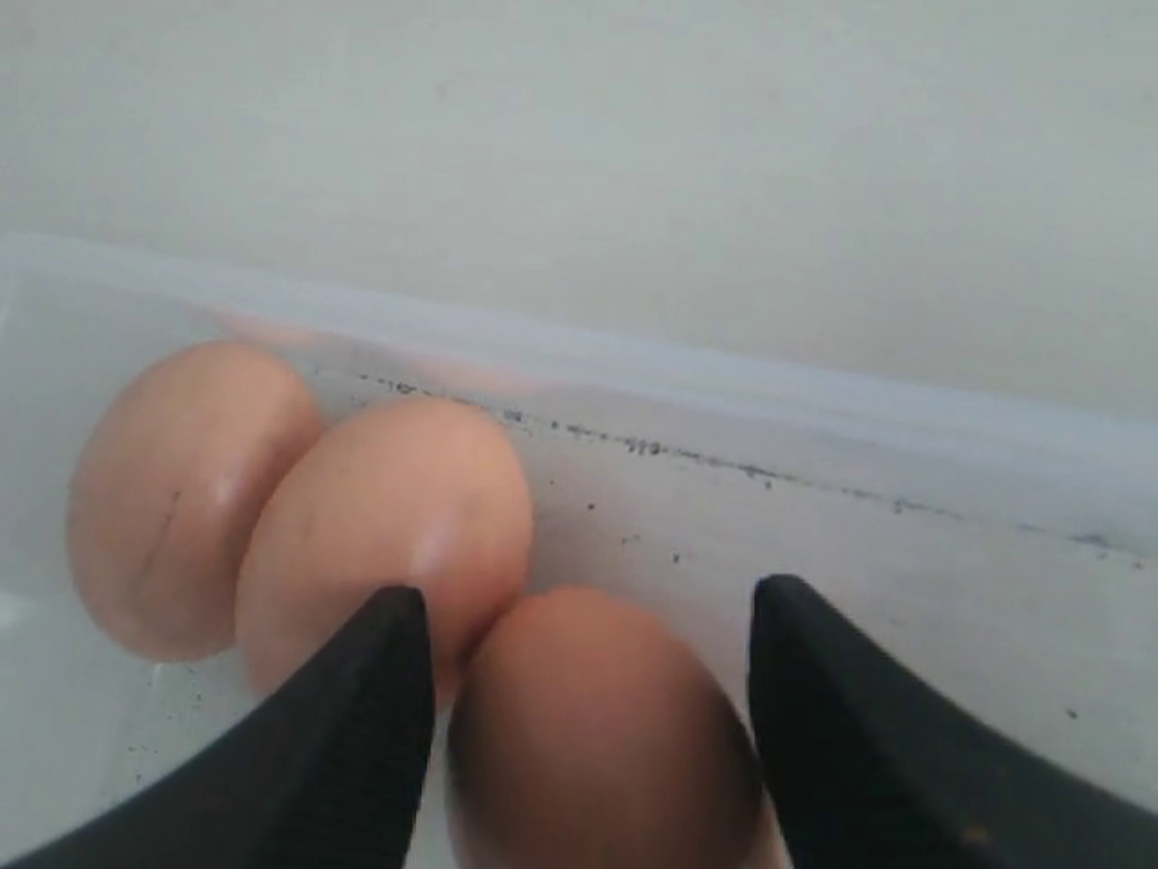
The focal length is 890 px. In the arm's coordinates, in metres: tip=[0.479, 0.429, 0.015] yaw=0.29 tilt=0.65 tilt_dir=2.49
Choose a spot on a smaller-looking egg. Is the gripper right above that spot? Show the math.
Smaller-looking egg: at (601, 750)
Where the gripper would land: (587, 651)
Offset right in the image ≈ 0.008 m
Offset up in the image ≈ -0.009 m
Image right, in the arm's axes = (cos(yaw), sin(yaw)) = (cos(0.29), sin(0.29)) = (0.958, 0.286)
Image up, in the arm's axes = (-sin(yaw), cos(yaw)) = (-0.286, 0.958)
Move = offset right × image right + offset up × image up = 0.008 × (0.958, 0.286) + (-0.009) × (-0.286, 0.958) = (0.010, -0.006) m
Target = tip + move = (0.479, 0.429) + (0.010, -0.006) = (0.489, 0.423) m
Length of the move = √(0.010² + (-0.006)²) = 0.012 m
Lined up (within 0.02 m)? 0.012 < 0.02, so yes
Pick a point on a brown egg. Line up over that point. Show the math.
Brown egg: at (183, 462)
Where the gripper would land: (587, 651)
Offset right in the image ≈ -0.069 m
Offset up in the image ≈ 0.027 m
Image right, in the arm's axes = (cos(yaw), sin(yaw)) = (cos(0.29), sin(0.29)) = (0.958, 0.286)
Image up, in the arm's axes = (-sin(yaw), cos(yaw)) = (-0.286, 0.958)
Move = offset right × image right + offset up × image up = -0.069 × (0.958, 0.286) + 0.027 × (-0.286, 0.958) = (-0.074, 0.006) m
Target = tip + move = (0.479, 0.429) + (-0.074, 0.006) = (0.405, 0.435) m
Length of the move = √((-0.074)² + 0.006²) = 0.074 m
Already lined up (within 0.02 m)? 0.074 ≥ 0.02, so no
